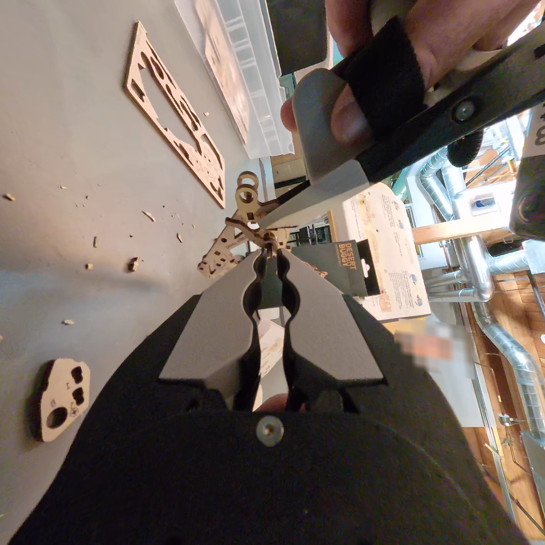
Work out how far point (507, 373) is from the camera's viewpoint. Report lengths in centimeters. 312.1 centimeters
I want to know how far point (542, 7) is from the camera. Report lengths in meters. 2.109 meters
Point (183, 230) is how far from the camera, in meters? 0.223 meters
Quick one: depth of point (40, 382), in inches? 3.9 inches
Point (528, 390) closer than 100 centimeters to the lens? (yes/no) no
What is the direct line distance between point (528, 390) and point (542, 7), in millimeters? 3764 millimeters
